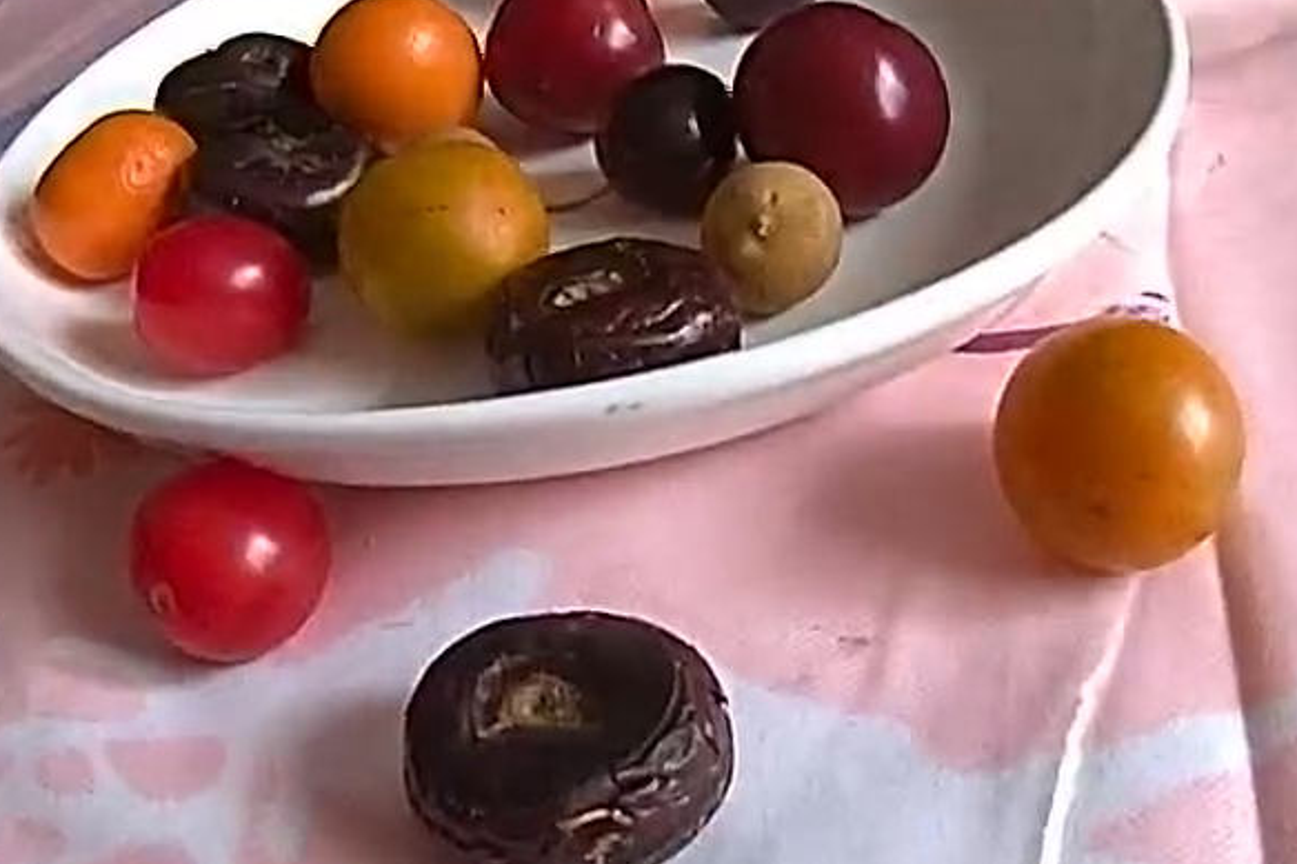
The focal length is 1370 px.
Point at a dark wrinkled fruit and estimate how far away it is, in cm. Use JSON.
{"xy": [565, 747], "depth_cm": 16.4}
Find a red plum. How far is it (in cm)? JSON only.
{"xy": [229, 560], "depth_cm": 19.8}
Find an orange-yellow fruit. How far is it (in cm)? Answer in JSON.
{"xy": [1118, 445], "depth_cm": 17.4}
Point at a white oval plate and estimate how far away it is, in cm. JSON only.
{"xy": [1113, 43], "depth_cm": 24.7}
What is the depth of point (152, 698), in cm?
20.7
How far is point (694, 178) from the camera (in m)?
0.249
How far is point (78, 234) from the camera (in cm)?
26.0
